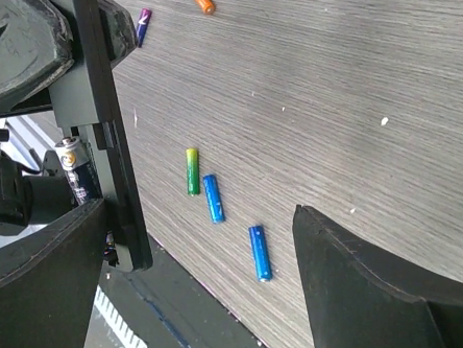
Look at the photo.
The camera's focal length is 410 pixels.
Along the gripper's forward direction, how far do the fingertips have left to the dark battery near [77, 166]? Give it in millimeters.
about 11mm
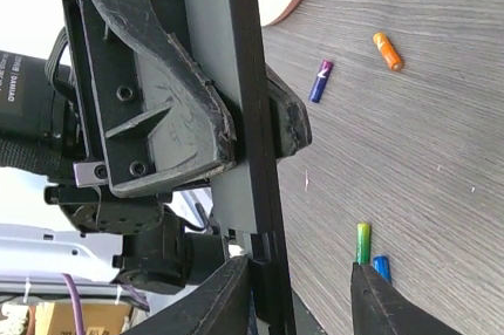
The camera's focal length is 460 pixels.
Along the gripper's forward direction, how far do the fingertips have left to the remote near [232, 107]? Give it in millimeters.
about 21mm
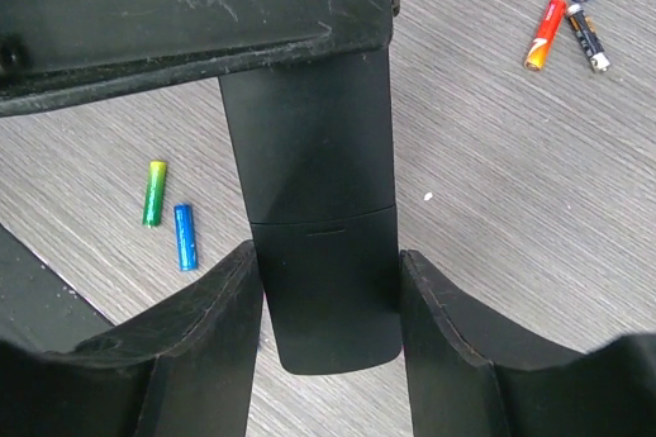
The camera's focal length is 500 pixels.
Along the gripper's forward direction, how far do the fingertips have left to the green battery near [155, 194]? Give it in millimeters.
about 126mm
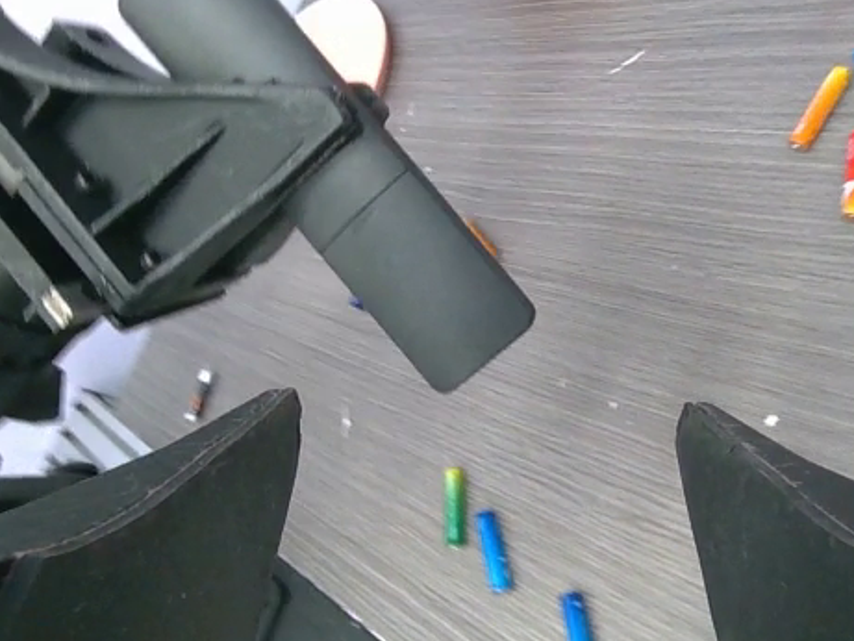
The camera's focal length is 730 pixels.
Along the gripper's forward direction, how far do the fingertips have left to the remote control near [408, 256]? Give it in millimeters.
about 64mm
